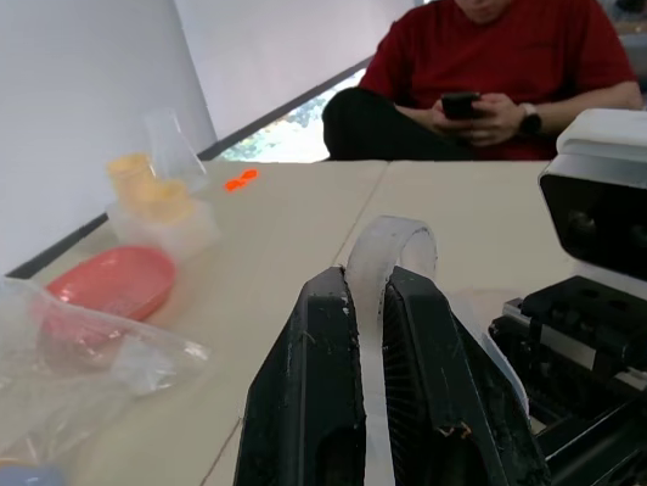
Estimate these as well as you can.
Operator: which one is more distant the surface at 473,141 or the surface at 41,312
Robot: The surface at 473,141
Operator: is the camera less than 2 inches away from the surface at 412,370
(Y/N)
Robot: N
Operator: Give me the range from the camera to the surface at 628,314.
Robot: 6 inches
Operator: Range to the surface at 463,140?
Robot: 39 inches
Operator: From the camera, how far is the surface at 617,396?
Robot: 6 inches
Operator: Under 5 inches from the camera, the surface at 341,296? (Y/N)
Robot: Y
